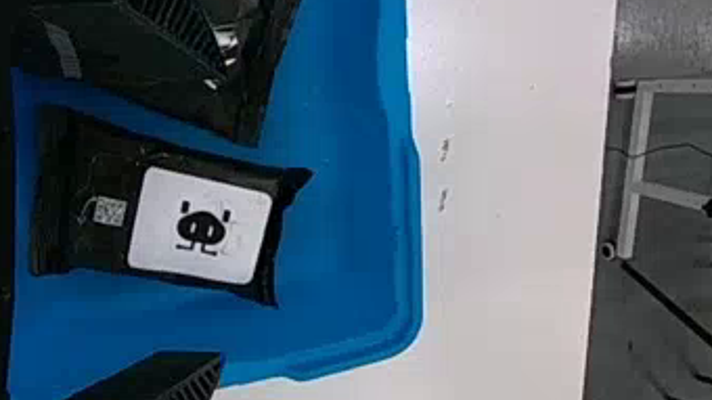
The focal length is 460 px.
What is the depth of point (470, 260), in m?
0.352
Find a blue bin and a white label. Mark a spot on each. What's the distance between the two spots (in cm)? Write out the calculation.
Blue bin: pixel (95, 319), depth ≈ 27.0 cm
White label: pixel (202, 216), depth ≈ 25.1 cm
Gap across the image ≈ 9.6 cm
Depth gap = 27.0 - 25.1 = 1.9 cm
Total distance = √(gap across the image² + depth gap²) = √(9.6² + 1.9²) = 9.8 cm
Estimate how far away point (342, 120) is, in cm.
27.9
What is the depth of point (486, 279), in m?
0.362
